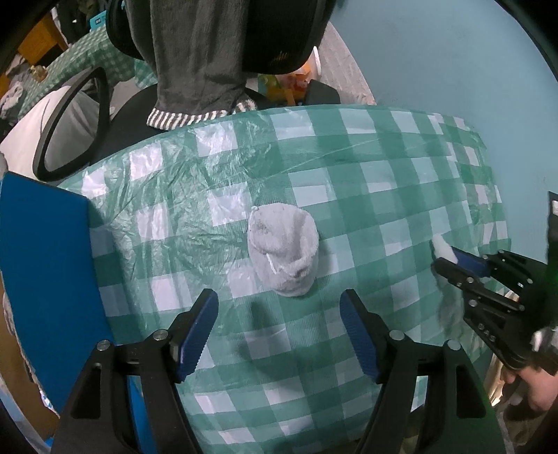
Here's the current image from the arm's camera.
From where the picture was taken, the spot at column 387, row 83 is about 42.4 centimetres away.
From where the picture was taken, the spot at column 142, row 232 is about 15.8 centimetres away.
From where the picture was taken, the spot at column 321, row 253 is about 17.3 centimetres away.
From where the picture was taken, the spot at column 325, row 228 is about 17.5 centimetres away.
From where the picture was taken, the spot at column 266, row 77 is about 58.8 centimetres away.
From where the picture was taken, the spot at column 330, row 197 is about 17.7 centimetres away.
